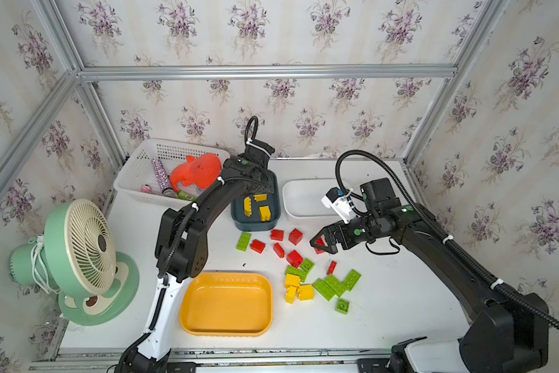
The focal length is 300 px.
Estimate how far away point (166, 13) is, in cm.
90.5
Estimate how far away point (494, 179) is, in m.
0.876
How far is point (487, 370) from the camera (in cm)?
42.9
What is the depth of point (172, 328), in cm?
61.4
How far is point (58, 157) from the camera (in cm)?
90.0
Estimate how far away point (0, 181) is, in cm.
64.3
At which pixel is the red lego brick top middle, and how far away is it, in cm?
(295, 236), 97.7 cm
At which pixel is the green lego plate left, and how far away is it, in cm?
(242, 244), 99.5 cm
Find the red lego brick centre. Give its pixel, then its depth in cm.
(294, 258), 93.8 cm
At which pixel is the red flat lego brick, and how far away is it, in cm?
(277, 248), 96.2 cm
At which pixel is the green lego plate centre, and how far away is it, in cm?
(289, 269), 92.8 cm
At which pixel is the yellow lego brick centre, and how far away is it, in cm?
(291, 280), 89.5 cm
